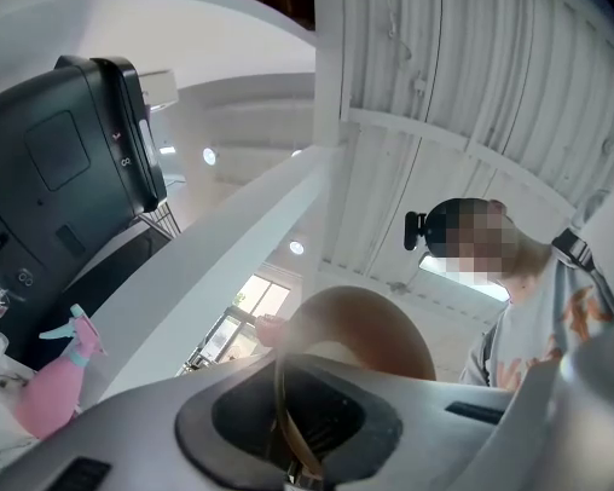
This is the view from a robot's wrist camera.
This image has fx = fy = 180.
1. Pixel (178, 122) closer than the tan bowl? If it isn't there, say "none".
nope
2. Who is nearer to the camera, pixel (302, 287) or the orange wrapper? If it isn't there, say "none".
none
